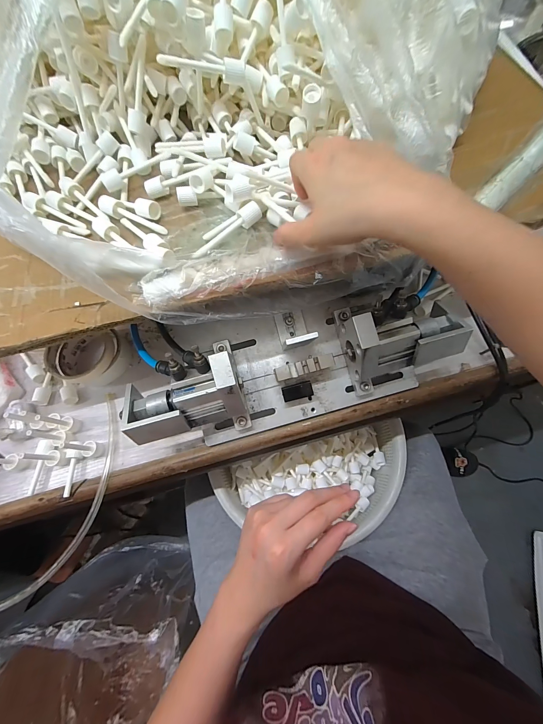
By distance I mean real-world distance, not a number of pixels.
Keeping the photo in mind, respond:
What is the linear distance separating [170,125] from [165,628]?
777 mm

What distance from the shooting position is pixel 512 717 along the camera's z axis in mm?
177

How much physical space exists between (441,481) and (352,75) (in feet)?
1.916

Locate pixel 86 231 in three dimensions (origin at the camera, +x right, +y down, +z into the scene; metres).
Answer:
(-0.204, -0.144, 0.312)

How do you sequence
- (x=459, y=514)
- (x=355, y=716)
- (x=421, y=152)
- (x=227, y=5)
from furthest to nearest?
(x=459, y=514) → (x=227, y=5) → (x=421, y=152) → (x=355, y=716)

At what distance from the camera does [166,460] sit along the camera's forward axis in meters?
0.355

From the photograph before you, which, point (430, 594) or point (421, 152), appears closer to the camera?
point (421, 152)

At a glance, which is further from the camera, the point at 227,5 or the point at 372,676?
the point at 227,5

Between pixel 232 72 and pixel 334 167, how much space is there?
0.192m

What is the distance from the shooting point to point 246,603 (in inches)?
9.58

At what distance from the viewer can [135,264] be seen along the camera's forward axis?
0.843ft

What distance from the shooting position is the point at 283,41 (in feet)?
0.906

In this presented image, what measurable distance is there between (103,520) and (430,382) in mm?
1089

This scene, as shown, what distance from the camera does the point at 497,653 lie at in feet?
1.144

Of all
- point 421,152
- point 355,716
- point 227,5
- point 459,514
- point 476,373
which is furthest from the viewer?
point 459,514

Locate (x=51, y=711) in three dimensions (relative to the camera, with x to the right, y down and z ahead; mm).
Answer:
(-445, 709, 575)

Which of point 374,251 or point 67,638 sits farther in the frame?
point 67,638

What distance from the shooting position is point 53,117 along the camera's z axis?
1.153 feet

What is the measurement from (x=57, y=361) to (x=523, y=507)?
1309 mm

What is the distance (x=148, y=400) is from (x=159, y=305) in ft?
0.368

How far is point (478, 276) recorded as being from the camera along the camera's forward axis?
16.9 centimetres

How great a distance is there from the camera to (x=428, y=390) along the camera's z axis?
363 mm

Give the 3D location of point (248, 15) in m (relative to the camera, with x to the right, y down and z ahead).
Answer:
(-0.023, -0.348, 0.284)
